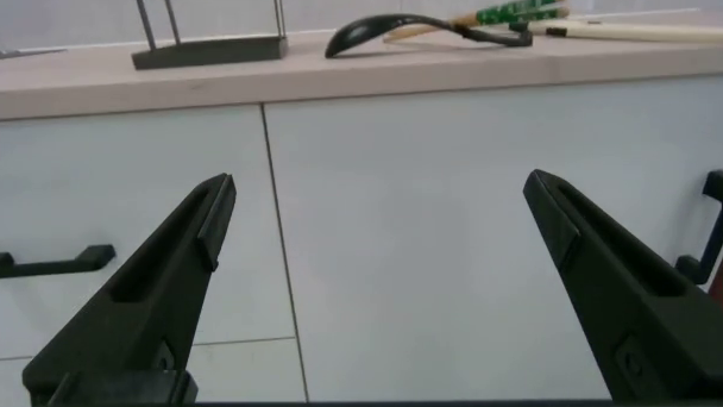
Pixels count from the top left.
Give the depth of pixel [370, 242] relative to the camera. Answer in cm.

30.5

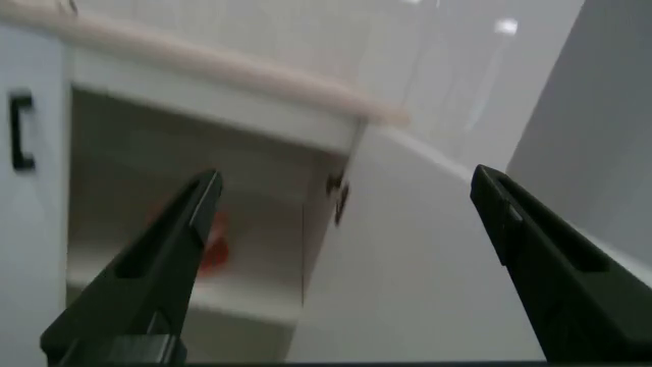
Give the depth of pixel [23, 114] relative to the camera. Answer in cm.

40.0

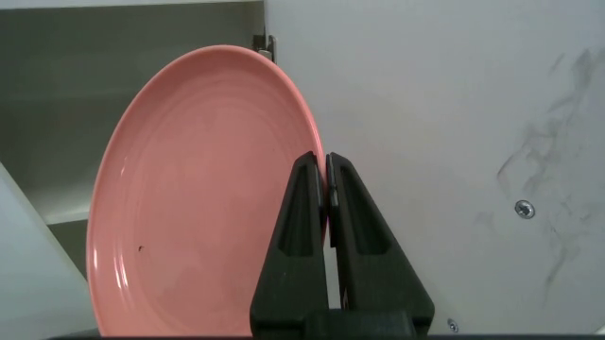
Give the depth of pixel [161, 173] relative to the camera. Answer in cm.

17.5

